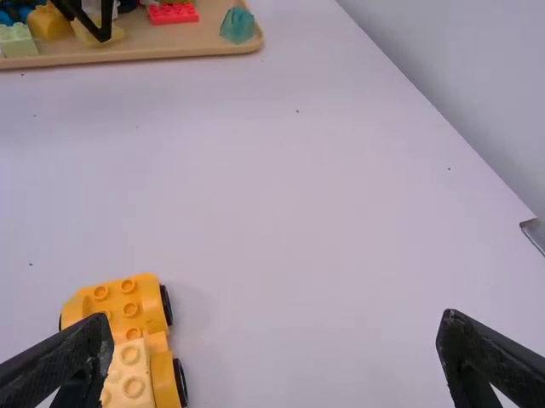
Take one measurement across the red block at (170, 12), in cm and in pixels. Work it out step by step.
Physical span ≈ 6.4 cm
Edge pixels: (148, 14), (197, 11)
Apparent span = √((197 - 148)² + (14 - 11)²) = 49 px
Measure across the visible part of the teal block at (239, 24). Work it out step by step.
Physical span ≈ 4.7 cm
Edge pixels: (223, 38), (251, 14)
Apparent span = √((251 - 223)² + (38 - 14)²) = 37 px
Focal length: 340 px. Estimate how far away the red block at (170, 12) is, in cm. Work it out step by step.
Distance = focal length × physical span / apparent span = 340 × 6.4 / 49 = 44.4 cm
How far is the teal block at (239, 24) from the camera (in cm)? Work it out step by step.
Distance = focal length × physical span / apparent span = 340 × 4.7 / 37 = 43.2 cm
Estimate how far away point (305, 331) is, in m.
0.231
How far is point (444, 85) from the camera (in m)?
0.431
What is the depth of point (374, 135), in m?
0.367
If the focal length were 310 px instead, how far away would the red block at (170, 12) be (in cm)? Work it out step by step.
Distance = focal length × physical span / apparent span = 310 × 6.4 / 49 = 40.5 cm
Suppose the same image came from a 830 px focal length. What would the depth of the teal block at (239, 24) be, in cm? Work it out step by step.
Distance = focal length × physical span / apparent span = 830 × 4.7 / 37 = 105.4 cm
